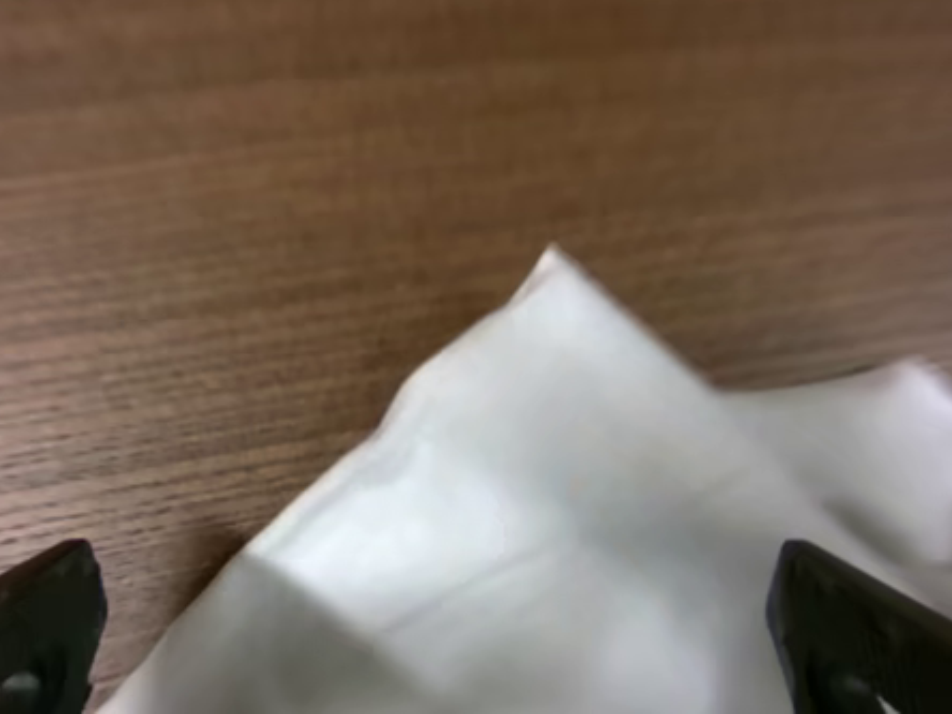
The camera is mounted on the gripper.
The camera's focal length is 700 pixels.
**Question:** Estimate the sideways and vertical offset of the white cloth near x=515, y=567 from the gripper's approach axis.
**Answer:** right: 1.4 centimetres, down: 2.3 centimetres

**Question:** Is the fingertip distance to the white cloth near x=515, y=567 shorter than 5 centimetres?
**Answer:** yes

